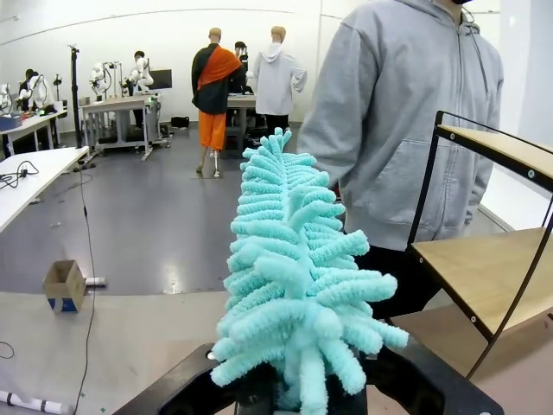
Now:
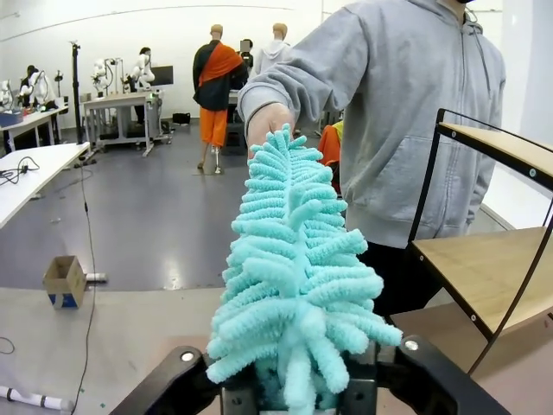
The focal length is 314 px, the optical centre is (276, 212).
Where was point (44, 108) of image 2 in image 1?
[43, 112]
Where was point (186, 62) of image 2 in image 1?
[184, 66]
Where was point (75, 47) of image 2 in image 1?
[74, 50]
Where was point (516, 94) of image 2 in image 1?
[514, 95]
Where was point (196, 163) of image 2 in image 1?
[195, 167]
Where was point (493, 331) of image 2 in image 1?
[494, 332]
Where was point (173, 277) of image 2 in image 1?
[172, 282]
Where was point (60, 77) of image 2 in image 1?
[59, 81]
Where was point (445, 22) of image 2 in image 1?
[441, 23]
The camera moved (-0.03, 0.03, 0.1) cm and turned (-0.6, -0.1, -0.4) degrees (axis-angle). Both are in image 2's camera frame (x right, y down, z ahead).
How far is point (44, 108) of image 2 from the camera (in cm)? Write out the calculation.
Same point in image 1: (43, 112)
Lens distortion: too large to triangulate
Depth: about 329.0 cm
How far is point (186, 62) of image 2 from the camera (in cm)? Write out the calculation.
Same point in image 1: (184, 66)
Lens distortion: too large to triangulate
Depth: about 578.5 cm
